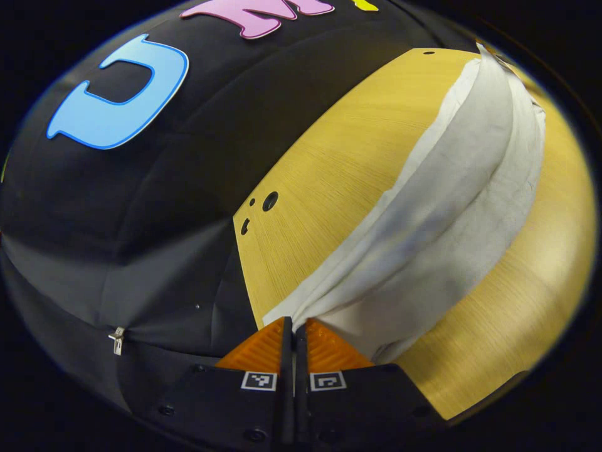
[INFO] estimated depth of the wooden table at (327, 162): 15.4 inches.
[INFO] the surface at (279, 129) camera range: 18.4 inches.
[INFO] the surface at (256, 221) depth value: 18.7 inches.
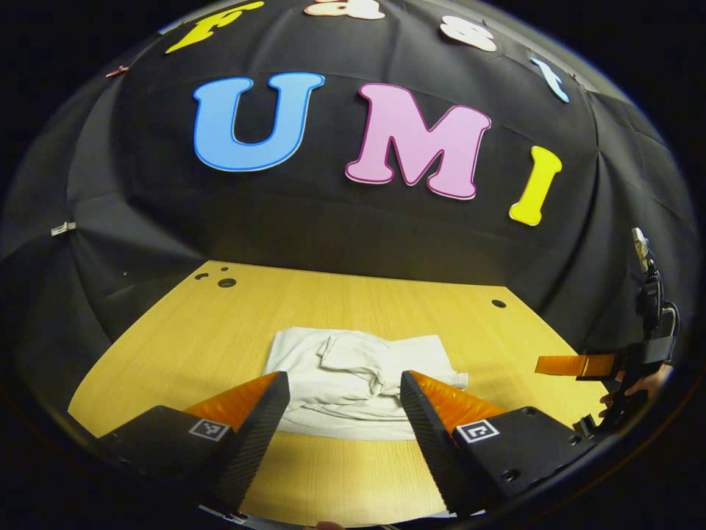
[INFO] estimated depth of the surface at (351, 390): 10.4 inches.
[INFO] the table at (185, 345) camera range: 13.8 inches.
[INFO] the surface at (339, 126) depth value: 17.8 inches.
